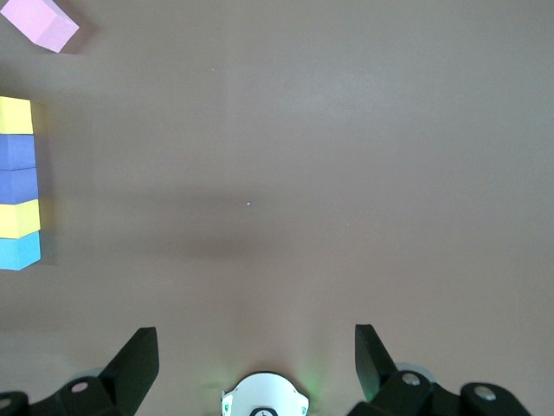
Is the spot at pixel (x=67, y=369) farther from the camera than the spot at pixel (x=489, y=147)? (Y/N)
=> Y
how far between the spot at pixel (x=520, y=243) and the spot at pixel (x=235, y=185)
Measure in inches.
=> Just about 22.5 inches.
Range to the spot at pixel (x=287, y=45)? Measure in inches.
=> Looks like 22.7 inches.
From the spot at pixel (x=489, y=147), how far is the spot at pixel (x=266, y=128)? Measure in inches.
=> Roughly 16.3 inches.
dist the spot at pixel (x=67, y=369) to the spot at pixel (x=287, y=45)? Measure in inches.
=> Around 31.8 inches.
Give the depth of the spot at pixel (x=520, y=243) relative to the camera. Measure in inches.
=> Around 25.8 inches.
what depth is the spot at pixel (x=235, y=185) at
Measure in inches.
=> That's 24.9 inches.
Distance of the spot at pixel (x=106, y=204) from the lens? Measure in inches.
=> Close to 25.2 inches.
